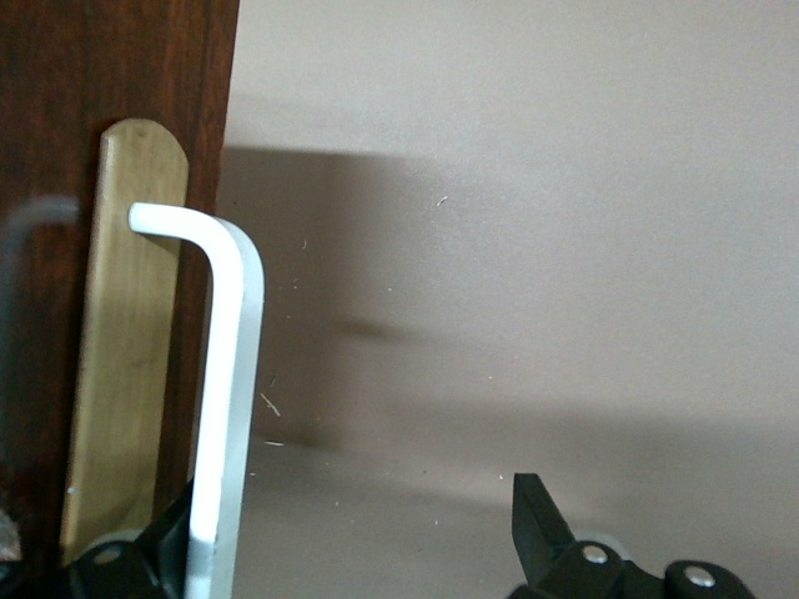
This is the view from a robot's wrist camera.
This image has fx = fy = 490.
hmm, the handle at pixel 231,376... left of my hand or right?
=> left
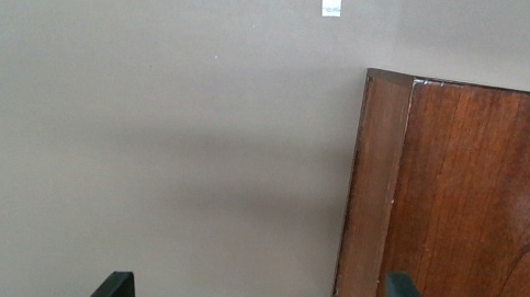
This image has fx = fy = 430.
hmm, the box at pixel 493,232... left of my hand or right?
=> right
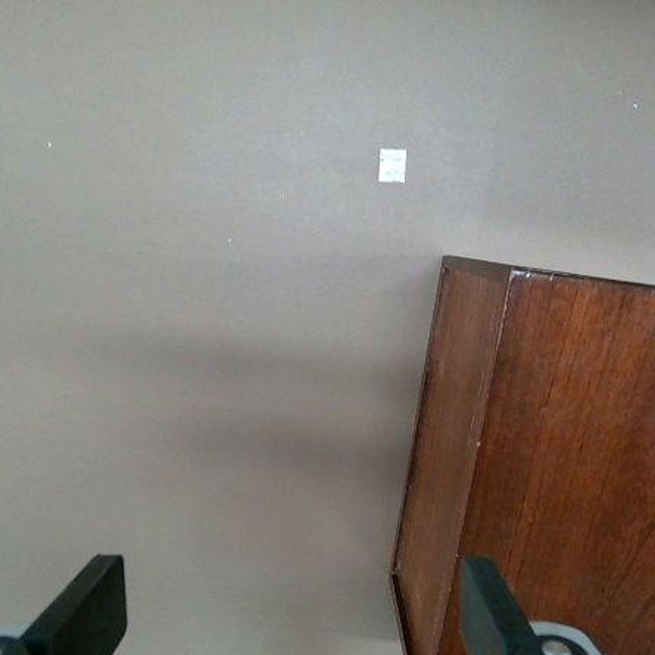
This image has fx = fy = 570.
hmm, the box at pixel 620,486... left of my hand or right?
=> right
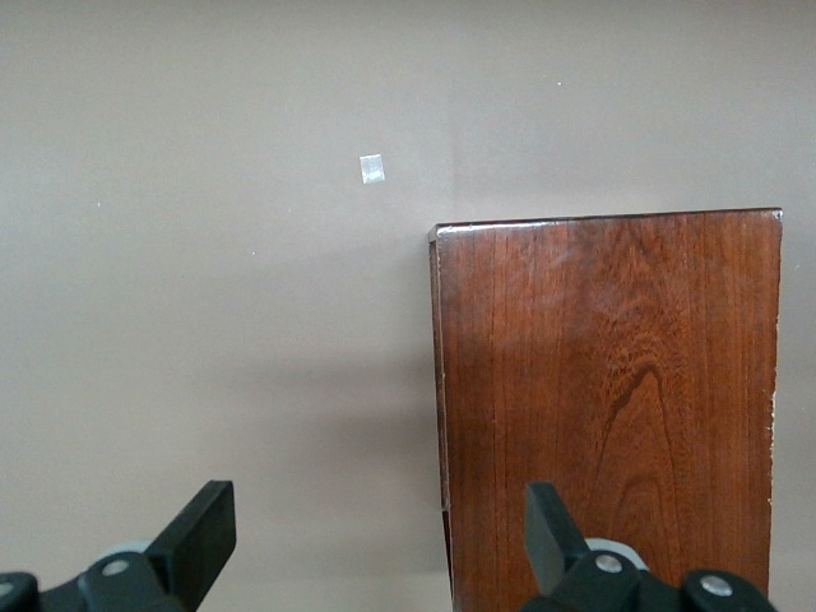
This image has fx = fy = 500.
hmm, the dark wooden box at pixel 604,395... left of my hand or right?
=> right
